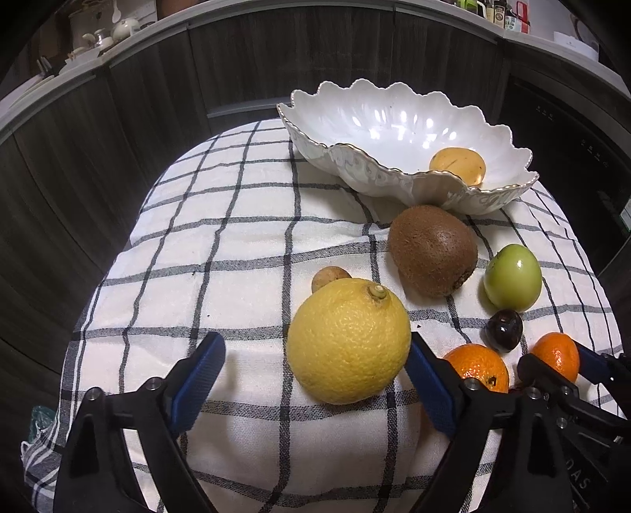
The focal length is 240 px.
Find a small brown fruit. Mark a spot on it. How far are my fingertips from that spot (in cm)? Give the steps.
Where the fingertips would meet: pixel (312, 331), depth: about 13.1 cm
Small brown fruit: pixel (329, 271), depth: about 14.2 cm
Ahead = object depth - fingertip depth = 14.2 - 13.1 = 1.1 cm
Right of the fingertips: about 1.0 cm
Down from the fingertips: about -3.3 cm
Distance = sqrt(ahead^2 + right^2 + down^2) = sqrt(1.1^2 + 1.0^2 + (-3.3)^2) = 3.6 cm
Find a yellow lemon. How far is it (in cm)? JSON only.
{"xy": [349, 335], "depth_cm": 8.0}
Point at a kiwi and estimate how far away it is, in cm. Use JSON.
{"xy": [432, 248], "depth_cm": 12.4}
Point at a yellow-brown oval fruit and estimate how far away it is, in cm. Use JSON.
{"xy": [465, 163], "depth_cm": 18.9}
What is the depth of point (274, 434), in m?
0.103
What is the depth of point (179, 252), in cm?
18.2
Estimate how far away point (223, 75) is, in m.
0.531
